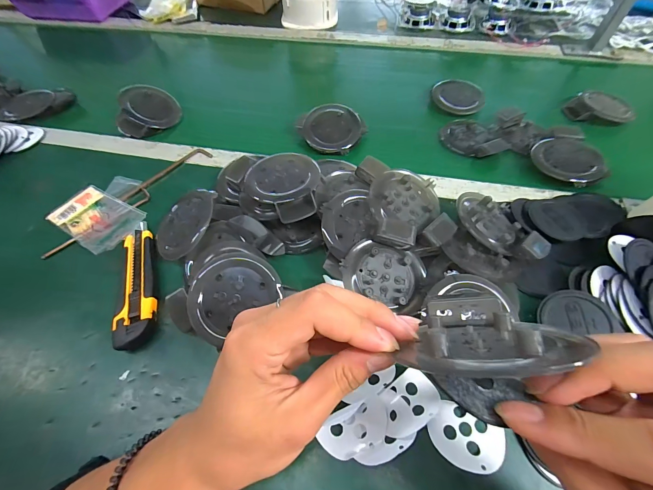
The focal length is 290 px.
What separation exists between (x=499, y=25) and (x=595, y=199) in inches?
19.84

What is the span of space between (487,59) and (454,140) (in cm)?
46.8

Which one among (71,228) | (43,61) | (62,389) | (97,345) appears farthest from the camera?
(43,61)

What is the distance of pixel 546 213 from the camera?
355 mm

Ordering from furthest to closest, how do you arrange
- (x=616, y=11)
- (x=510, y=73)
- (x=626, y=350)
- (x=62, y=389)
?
(x=510, y=73), (x=616, y=11), (x=62, y=389), (x=626, y=350)

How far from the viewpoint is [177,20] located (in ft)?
2.331

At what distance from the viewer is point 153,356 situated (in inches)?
11.27

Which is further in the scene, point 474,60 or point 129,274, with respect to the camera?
point 474,60

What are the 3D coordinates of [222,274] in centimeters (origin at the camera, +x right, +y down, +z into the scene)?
(-10.3, 2.9, 28.8)

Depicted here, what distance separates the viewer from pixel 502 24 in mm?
638

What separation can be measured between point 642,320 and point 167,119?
672 millimetres

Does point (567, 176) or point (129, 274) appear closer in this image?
point (129, 274)

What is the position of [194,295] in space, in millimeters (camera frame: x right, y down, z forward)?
(-128, 49, 283)

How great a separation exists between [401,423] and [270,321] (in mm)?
181

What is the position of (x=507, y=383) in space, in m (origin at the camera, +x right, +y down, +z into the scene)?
(0.084, 0.064, 0.135)

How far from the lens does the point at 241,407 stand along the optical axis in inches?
5.61

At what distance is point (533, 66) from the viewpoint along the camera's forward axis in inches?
26.90

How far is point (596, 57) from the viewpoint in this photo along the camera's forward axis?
1.928 feet

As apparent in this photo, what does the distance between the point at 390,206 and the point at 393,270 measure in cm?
7.4

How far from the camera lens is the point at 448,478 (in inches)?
9.03

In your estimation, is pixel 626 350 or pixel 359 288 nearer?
pixel 626 350

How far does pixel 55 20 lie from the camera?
0.743 metres

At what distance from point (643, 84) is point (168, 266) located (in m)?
1.165
